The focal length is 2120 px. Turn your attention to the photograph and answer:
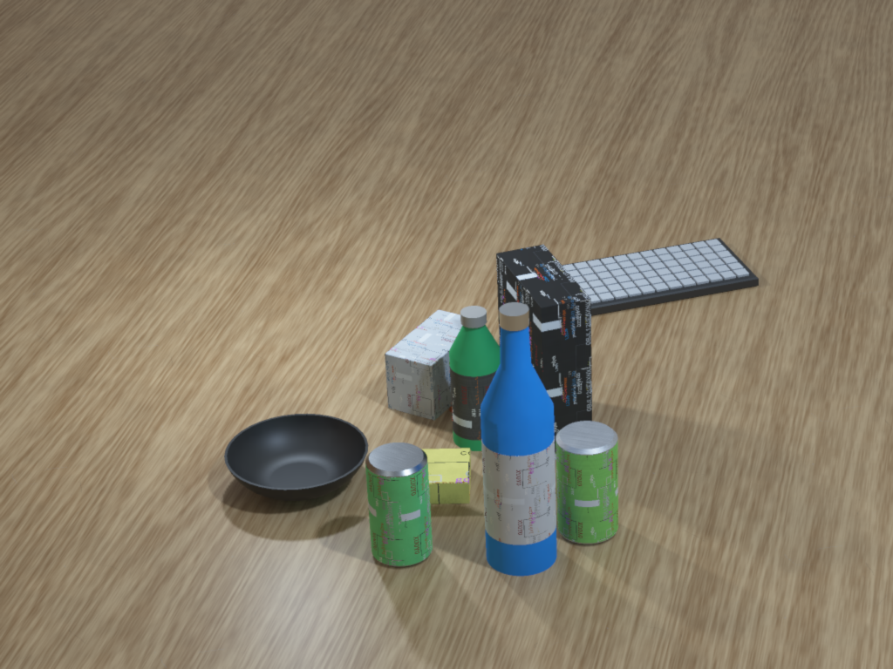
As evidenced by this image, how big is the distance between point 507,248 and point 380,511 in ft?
2.542

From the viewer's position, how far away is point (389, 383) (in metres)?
2.547

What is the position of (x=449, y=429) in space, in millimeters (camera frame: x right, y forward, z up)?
(4, 2518, -112)

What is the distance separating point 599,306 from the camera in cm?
274.6

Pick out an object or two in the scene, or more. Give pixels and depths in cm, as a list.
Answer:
- keyboard (661, 275): 280.8 cm
- box (423, 368): 250.8 cm

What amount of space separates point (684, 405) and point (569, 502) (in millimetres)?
326

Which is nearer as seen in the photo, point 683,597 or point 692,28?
point 683,597

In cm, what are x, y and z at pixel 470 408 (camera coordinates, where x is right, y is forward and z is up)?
(2.8, 244.4, -8.5)

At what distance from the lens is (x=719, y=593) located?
7.236ft

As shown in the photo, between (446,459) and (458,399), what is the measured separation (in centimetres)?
8.1

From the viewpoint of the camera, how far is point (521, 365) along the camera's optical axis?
2.151 m

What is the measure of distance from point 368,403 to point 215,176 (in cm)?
73.6

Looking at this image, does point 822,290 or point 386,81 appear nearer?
point 822,290

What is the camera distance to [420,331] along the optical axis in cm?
257.4

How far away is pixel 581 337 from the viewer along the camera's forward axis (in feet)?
7.814

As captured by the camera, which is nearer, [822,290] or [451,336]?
[451,336]

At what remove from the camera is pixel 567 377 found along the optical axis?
2.400 metres

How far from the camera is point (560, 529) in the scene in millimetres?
2304
